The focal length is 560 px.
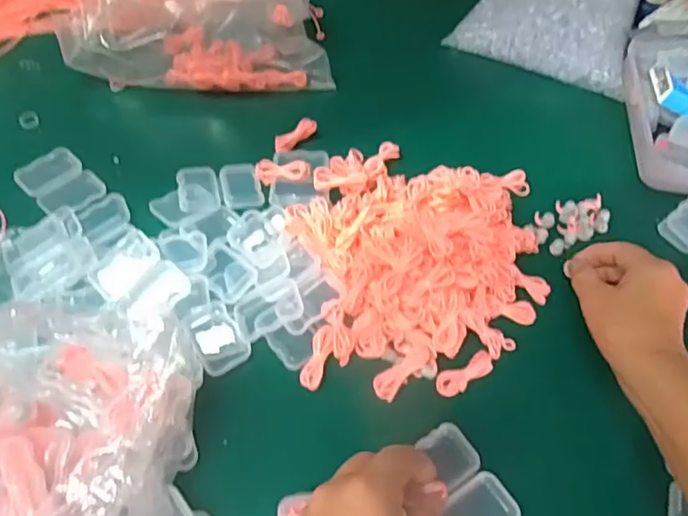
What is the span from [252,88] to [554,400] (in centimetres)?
44.8

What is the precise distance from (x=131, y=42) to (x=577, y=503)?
2.038ft

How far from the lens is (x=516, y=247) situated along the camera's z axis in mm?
482

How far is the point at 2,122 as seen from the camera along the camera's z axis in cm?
57.4

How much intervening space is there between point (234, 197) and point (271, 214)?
47 millimetres

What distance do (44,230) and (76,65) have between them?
0.721ft

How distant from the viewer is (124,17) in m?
0.61

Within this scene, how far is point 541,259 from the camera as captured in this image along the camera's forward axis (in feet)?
1.68

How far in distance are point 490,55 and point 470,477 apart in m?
0.49

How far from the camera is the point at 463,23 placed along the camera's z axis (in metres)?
0.69

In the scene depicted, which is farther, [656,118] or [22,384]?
[656,118]

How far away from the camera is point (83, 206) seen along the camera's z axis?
0.50m

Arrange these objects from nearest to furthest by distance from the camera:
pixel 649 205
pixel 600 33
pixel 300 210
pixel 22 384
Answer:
pixel 22 384, pixel 300 210, pixel 649 205, pixel 600 33

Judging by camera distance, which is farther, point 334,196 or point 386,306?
point 334,196

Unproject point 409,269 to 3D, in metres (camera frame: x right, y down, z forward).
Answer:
(0.049, 0.009, 0.427)

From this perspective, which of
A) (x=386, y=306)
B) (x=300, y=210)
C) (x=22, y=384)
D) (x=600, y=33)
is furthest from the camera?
(x=600, y=33)

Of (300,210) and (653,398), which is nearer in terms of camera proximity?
(653,398)

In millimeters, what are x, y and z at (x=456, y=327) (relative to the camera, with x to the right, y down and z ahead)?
(86, 53, 436)

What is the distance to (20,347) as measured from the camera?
1.347ft

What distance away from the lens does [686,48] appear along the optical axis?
24.25 inches

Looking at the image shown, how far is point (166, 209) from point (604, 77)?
49.8 centimetres

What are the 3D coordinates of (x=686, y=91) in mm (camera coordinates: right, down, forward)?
(339, -165, 566)

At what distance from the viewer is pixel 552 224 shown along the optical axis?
0.53 meters
